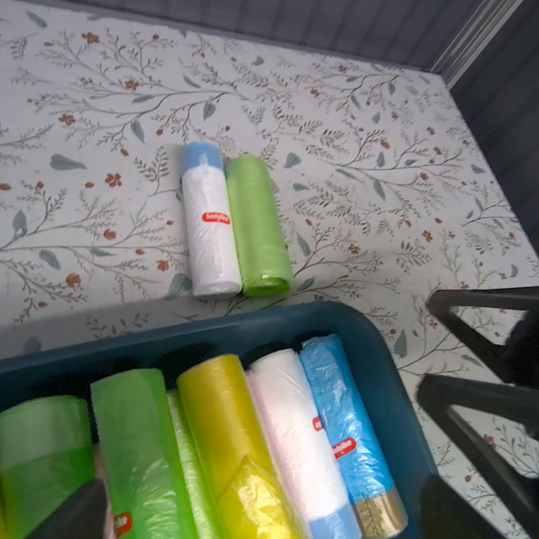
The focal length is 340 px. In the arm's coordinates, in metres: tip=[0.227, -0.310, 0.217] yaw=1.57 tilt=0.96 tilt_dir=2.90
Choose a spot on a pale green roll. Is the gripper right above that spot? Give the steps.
Pale green roll: at (204, 516)
Going straight down, the gripper lands at: (190, 485)
Offset right in the image: about 0.010 m
Offset up in the image: about -0.016 m
Image right, in the arm's axes = (cos(yaw), sin(yaw)) = (cos(1.57), sin(1.57)) = (0.001, 1.000)
Image up, in the arm's axes = (-sin(yaw), cos(yaw)) = (-1.000, 0.001)
Move = offset right * image right + offset up * image up = 0.010 * (0.001, 1.000) + (-0.016) * (-1.000, 0.001) = (0.016, 0.010) m
Goal = tip + move = (0.227, -0.310) + (0.016, 0.010) = (0.243, -0.300) m
Length of the move = sqrt(0.016^2 + 0.010^2) = 0.019 m
Lined up (within 0.02 m)? 0.019 < 0.02, so yes
